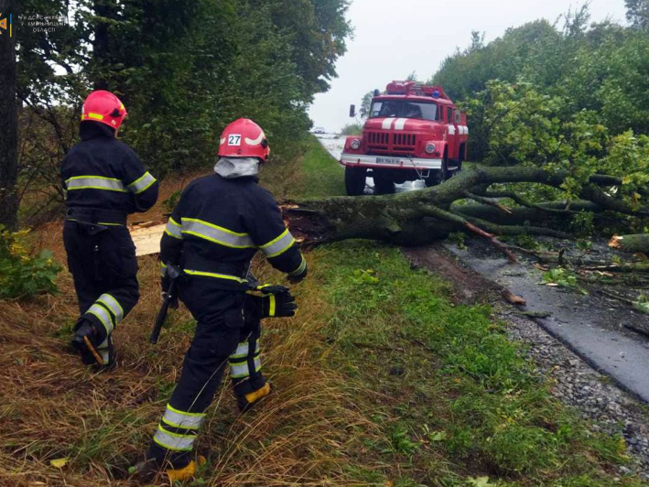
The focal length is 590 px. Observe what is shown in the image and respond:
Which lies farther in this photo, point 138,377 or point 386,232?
point 386,232

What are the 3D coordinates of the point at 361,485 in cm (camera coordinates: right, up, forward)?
(17, -114, 274)

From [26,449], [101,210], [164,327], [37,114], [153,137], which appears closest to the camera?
[26,449]

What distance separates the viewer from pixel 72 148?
12.8 ft

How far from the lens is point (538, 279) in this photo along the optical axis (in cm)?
667

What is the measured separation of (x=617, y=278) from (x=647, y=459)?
12.7ft

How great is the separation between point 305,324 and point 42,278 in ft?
6.83

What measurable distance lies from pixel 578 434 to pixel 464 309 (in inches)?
80.6

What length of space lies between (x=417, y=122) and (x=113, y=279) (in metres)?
8.75

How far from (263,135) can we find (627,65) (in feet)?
47.6

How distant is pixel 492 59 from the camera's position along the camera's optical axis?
28646 mm

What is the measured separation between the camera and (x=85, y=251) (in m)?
3.81

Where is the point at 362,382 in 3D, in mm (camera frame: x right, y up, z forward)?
(259, -932, 3930)

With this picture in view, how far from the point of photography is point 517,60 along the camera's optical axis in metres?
24.3

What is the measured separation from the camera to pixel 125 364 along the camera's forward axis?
3.96m

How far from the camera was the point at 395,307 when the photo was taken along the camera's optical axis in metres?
5.43

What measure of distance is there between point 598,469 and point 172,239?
258 centimetres

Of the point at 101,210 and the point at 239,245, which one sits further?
the point at 101,210

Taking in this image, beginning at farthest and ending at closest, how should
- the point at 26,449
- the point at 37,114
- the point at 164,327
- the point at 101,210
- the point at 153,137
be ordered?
the point at 153,137
the point at 37,114
the point at 164,327
the point at 101,210
the point at 26,449

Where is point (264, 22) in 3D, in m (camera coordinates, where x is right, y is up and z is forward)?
(-1.70, 6.24, 16.54)

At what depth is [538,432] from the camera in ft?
11.1

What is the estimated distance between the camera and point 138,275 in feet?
18.5

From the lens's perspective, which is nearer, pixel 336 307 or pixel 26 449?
pixel 26 449
